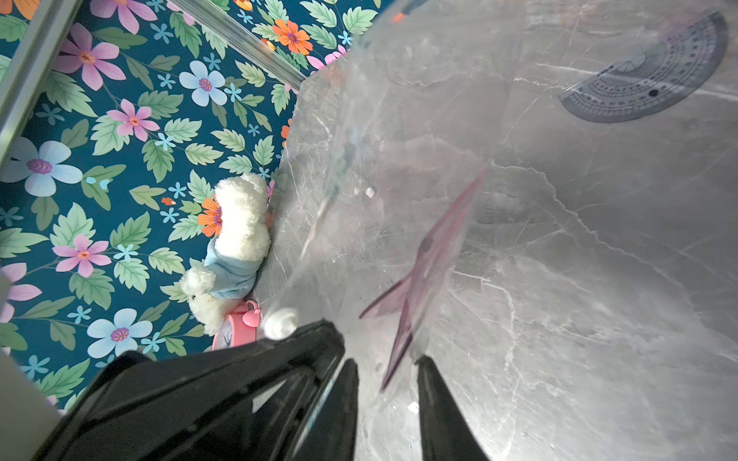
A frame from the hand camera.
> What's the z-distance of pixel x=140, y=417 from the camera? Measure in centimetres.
8.1 cm
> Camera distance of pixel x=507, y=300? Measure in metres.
0.228 m
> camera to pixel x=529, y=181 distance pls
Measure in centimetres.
24.0 cm
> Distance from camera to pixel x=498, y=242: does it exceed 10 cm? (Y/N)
Y
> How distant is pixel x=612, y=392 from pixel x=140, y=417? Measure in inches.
9.9 in
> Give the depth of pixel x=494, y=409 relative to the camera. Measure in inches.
8.4 in
